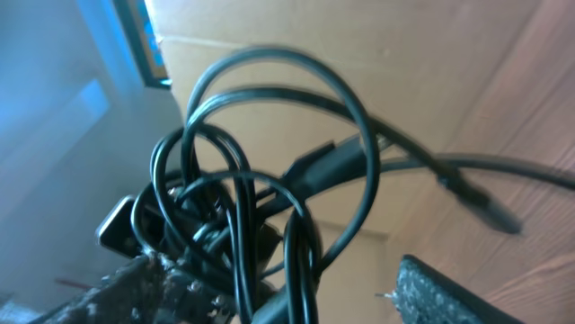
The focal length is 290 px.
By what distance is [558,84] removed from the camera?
0.418 meters

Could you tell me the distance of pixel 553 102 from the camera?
1.377 feet

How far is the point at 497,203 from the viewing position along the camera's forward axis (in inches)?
19.81

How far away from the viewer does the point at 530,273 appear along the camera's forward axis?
411 mm

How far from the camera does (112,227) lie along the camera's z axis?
222mm

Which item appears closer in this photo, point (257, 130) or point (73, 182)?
point (257, 130)

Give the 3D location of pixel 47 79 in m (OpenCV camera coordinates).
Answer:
(-1.910, -0.649, 2.319)

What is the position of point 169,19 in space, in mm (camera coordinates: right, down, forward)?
(-260, -317, 651)

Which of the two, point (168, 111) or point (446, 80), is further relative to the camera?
point (168, 111)

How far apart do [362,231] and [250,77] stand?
74.8 cm

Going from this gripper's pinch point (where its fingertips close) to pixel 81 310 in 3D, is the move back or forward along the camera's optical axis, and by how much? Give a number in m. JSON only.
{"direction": "back", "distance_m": 0.036}

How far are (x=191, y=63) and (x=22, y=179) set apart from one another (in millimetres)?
2666

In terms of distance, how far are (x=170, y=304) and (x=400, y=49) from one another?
59.8 cm

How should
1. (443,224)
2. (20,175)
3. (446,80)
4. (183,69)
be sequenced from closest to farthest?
1. (446,80)
2. (443,224)
3. (183,69)
4. (20,175)

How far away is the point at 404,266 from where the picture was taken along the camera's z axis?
88 mm

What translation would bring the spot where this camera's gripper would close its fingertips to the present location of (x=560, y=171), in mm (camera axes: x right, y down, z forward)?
(371, -20, 295)

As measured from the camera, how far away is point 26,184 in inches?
97.72

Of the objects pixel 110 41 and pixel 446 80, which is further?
pixel 110 41

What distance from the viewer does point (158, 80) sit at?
279.9 cm

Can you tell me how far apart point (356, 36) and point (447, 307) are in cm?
61.1

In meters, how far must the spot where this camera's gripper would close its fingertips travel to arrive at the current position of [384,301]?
1.098

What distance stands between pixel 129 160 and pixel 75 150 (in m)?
0.475

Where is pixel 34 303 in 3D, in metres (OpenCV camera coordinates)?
(-2.362, 1.349, 2.729)

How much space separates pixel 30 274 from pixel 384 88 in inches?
137.80

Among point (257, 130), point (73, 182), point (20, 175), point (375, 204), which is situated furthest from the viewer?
point (73, 182)

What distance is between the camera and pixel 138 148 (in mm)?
2980

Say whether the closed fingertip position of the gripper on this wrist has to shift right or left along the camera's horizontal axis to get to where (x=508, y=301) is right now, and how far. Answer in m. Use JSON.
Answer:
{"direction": "right", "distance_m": 0.344}
